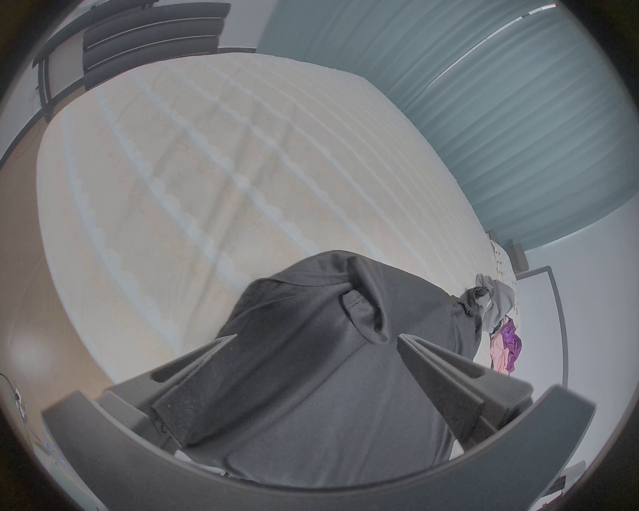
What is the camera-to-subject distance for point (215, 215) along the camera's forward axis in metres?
0.15

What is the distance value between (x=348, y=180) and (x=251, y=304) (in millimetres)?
235

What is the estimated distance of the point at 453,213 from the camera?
1.784 ft

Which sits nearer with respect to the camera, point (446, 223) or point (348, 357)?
point (348, 357)

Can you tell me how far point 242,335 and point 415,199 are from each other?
443mm

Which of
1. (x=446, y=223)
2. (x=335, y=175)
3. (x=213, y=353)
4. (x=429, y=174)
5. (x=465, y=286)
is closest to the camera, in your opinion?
(x=213, y=353)

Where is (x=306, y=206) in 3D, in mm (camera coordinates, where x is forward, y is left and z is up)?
(210, 16, 61)

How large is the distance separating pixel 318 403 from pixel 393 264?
0.699 feet

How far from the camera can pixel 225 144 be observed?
0.18 m

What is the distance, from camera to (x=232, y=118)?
7.67 inches

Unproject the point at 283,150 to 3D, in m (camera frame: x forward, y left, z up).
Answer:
(0.220, 0.050, 0.150)

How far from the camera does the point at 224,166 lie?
17.1cm

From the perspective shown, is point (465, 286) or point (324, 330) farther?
point (465, 286)

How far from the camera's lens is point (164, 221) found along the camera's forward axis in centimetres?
12.7

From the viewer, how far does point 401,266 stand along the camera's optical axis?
26.6cm

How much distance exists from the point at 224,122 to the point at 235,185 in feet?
0.39

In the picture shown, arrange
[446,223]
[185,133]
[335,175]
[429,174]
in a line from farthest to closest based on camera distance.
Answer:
[429,174] → [446,223] → [335,175] → [185,133]

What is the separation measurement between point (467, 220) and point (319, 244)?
89.0 cm

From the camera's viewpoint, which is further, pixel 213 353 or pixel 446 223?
pixel 446 223

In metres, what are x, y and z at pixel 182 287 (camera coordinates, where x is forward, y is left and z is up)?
(0.122, 0.117, -0.027)

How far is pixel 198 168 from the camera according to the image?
0.508ft

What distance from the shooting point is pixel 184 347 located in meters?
0.11

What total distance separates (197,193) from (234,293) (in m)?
0.11
